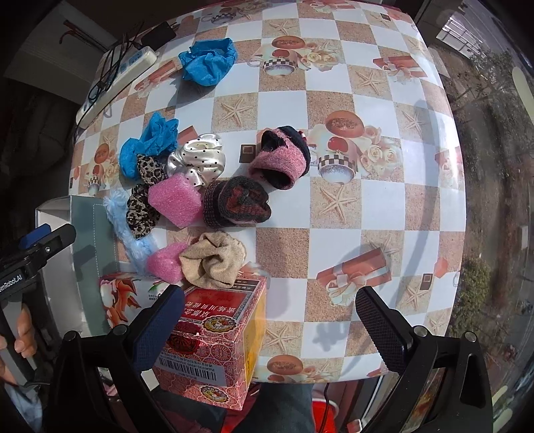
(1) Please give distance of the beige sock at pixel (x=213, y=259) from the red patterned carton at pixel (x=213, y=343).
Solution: roughly 10.1 centimeters
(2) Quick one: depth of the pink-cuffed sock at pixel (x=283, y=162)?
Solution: roughly 19.2 centimeters
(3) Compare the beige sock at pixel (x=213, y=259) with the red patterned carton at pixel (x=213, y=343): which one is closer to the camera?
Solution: the red patterned carton
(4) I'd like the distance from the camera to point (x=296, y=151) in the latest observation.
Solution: roughly 19.9 centimeters
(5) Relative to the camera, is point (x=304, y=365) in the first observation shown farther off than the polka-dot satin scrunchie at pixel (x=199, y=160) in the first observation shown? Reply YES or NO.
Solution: YES
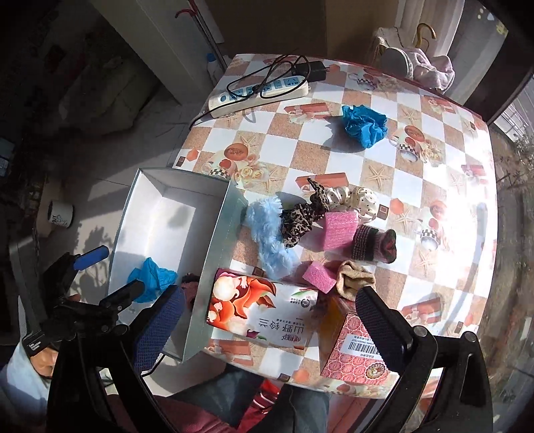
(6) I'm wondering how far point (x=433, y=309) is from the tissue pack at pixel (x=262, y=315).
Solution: roughly 32.0 centimeters
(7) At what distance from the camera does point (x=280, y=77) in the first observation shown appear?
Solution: roughly 23.8 centimeters
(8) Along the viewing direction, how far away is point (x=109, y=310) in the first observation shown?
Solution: roughly 22.2 centimeters
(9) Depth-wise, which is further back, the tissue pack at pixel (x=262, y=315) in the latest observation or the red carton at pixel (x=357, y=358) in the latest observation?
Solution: the tissue pack
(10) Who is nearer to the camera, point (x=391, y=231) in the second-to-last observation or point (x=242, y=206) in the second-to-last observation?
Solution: point (x=242, y=206) in the second-to-last observation
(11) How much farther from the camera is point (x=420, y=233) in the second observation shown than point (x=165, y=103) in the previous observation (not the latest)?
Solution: 4.4 centimeters
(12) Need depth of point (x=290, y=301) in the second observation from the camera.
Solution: roughly 26.9 centimeters
